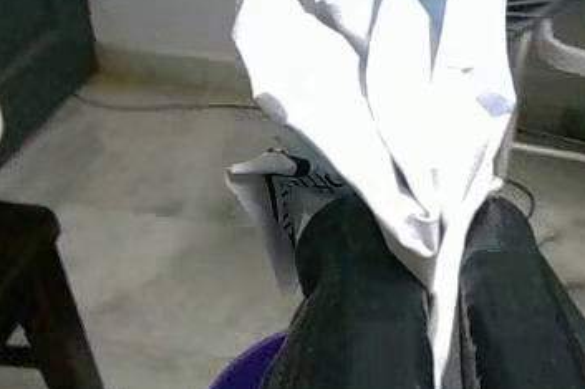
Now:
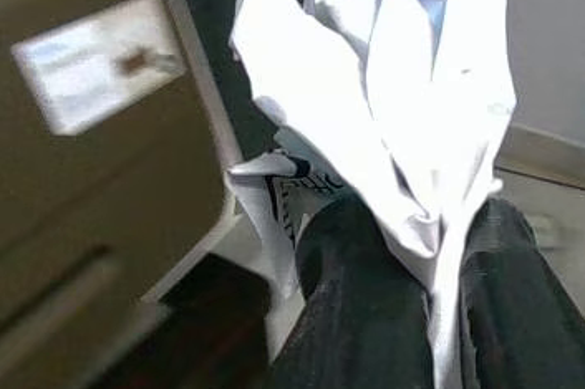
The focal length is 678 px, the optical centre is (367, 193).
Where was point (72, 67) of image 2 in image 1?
out of view
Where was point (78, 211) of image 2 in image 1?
out of view
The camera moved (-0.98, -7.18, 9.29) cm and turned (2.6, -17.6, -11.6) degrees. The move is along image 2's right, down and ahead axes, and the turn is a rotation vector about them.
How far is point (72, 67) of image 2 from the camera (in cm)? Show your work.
In image 1: out of view, so can't triangulate
Depth ≈ 34.5 cm
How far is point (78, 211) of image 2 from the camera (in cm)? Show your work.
In image 1: out of view, so can't triangulate
Depth ≈ 35.3 cm
